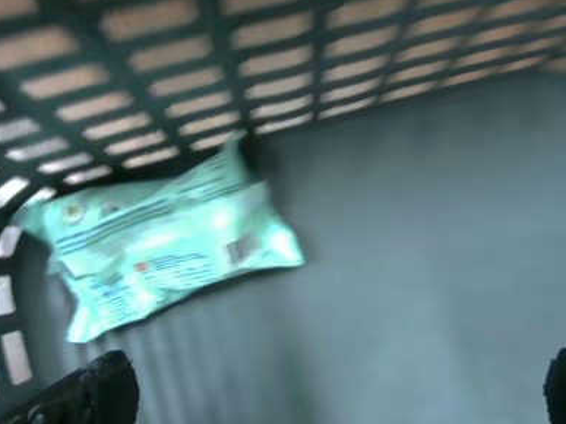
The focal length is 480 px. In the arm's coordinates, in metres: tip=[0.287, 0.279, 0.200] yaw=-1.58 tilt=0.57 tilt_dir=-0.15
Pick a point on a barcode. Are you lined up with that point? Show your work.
Barcode: at (242, 249)
Spot straight below the gripper: (313, 301)
Gap right in the picture ≈ -0.038 m
Gap up in the picture ≈ 0.030 m
Picture right, in the arm's axes = (cos(yaw), sin(yaw)) = (cos(-1.58), sin(-1.58)) = (-0.009, -1.000)
Picture up, in the arm's axes = (-sin(yaw), cos(yaw)) = (1.000, -0.009)
Move = gap right × picture right + gap up × picture up = -0.038 × (-0.009, -1.000) + 0.030 × (1.000, -0.009) = (0.030, 0.038) m
Target = tip + move = (0.287, 0.279) + (0.030, 0.038) = (0.317, 0.317) m
Length of the move = √(0.030² + 0.038²) = 0.048 m
Lined up (within 0.02 m)? 0.048 ≥ 0.02, so no
